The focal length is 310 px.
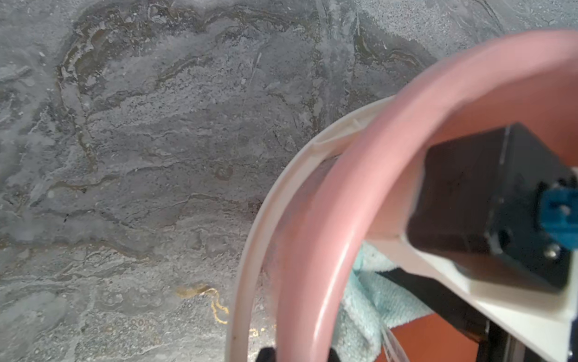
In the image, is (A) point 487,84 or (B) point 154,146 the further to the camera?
(B) point 154,146

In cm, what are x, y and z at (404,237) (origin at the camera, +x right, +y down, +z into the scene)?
(3.5, 1.6, 9.4)

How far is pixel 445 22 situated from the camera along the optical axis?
312mm

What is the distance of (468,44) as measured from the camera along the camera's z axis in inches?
12.47

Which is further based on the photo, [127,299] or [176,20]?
[176,20]

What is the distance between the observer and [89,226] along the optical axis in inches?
8.68

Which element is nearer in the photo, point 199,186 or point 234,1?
point 199,186

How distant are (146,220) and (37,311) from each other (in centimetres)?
8.4

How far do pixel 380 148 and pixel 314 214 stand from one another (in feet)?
0.074

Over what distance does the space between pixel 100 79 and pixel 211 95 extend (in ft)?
0.249

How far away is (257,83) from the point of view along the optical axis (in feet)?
0.849

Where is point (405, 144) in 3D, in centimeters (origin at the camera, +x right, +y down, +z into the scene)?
(3.0, -0.9, 7.9)

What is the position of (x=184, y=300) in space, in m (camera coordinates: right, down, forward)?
(-0.076, 0.082, 0.229)

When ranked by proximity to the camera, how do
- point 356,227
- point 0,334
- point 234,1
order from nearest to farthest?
point 356,227, point 0,334, point 234,1

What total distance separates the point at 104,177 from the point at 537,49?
24.6 cm

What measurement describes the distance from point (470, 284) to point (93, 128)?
243 mm

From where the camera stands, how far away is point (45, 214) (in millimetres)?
215

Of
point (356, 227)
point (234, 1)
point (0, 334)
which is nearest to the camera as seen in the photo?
point (356, 227)

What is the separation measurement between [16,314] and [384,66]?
1.087ft

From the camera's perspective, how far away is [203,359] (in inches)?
8.93

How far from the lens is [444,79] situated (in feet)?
0.270

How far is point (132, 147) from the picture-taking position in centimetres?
23.1

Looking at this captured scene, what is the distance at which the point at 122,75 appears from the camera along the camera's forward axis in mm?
234
